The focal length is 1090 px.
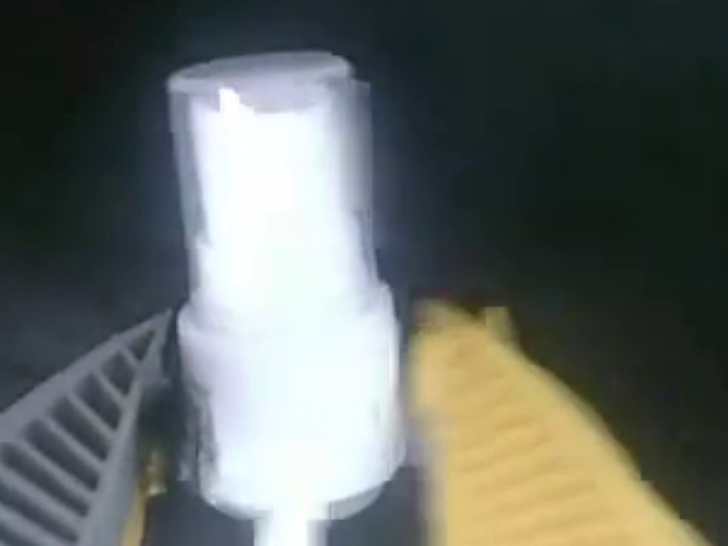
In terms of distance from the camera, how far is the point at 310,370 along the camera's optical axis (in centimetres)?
11.8

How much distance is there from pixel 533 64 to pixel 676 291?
0.112 feet

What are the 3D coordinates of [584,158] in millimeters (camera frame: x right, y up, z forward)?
(27, 14, 133)

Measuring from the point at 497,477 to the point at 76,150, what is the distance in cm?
6.5

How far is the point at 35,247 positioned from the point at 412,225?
48 mm

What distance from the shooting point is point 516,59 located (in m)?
0.13

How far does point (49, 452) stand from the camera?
0.352 feet

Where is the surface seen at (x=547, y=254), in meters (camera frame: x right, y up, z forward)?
(0.023, 0.002, 0.137)

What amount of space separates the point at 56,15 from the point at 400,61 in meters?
0.04

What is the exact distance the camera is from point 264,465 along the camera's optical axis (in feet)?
0.40

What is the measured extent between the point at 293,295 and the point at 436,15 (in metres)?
0.04

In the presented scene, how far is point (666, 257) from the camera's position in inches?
5.38

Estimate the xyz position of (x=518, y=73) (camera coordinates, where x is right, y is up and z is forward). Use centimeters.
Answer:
(1.8, 2.4, 13.0)

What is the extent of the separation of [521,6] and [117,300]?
0.06m

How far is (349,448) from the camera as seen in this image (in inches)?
4.81

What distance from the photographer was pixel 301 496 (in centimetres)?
12.2

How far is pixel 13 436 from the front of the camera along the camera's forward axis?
4.24 inches

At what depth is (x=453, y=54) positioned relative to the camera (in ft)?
0.42
